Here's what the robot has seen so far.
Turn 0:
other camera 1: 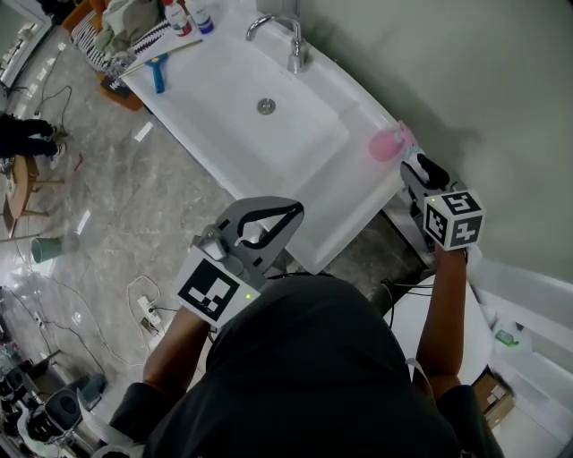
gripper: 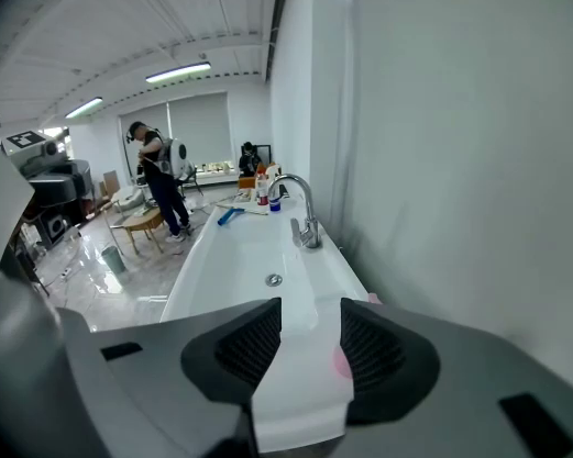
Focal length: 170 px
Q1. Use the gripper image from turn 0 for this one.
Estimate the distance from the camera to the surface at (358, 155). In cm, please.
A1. about 60.5 centimetres

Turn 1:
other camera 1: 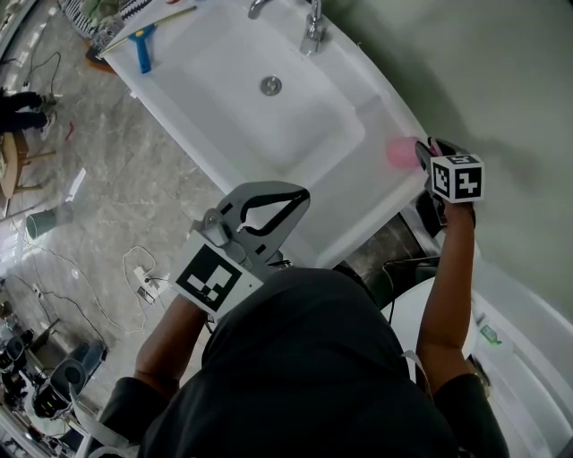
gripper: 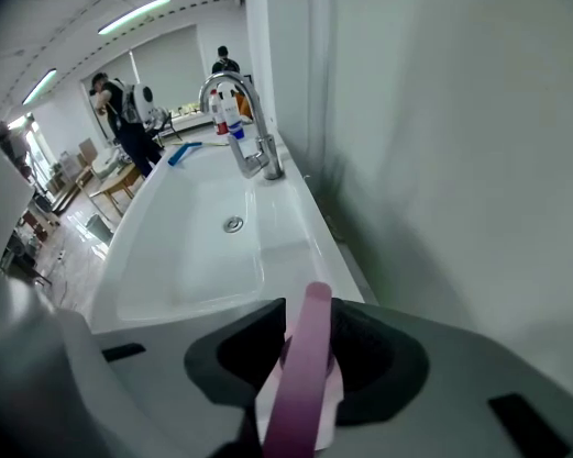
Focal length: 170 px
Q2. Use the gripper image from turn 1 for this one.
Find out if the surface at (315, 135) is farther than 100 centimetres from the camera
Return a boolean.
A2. false

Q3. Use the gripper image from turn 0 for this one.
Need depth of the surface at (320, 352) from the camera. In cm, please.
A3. about 29.9 centimetres

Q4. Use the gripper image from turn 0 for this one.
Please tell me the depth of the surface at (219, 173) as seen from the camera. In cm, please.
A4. about 416.8 centimetres

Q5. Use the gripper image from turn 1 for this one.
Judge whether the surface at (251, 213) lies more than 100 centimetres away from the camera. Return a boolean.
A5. false

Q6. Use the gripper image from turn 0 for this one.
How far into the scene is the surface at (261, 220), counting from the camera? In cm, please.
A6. about 86.8 centimetres

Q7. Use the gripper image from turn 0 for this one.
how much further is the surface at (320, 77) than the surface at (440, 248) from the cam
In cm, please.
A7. about 20.8 centimetres

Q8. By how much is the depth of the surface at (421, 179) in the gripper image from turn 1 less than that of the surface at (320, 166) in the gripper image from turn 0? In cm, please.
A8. 48.4 centimetres

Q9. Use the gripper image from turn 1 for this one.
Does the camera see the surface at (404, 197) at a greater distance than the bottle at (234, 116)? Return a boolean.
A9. false

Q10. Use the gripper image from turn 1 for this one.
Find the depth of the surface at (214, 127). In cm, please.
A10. about 328.4 centimetres

